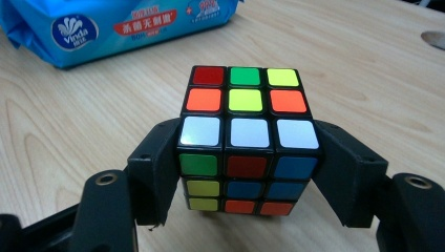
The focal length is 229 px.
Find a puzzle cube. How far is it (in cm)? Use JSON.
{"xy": [247, 138], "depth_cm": 8.1}
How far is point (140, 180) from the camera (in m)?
0.07
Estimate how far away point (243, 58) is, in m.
0.23
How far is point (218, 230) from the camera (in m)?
0.13
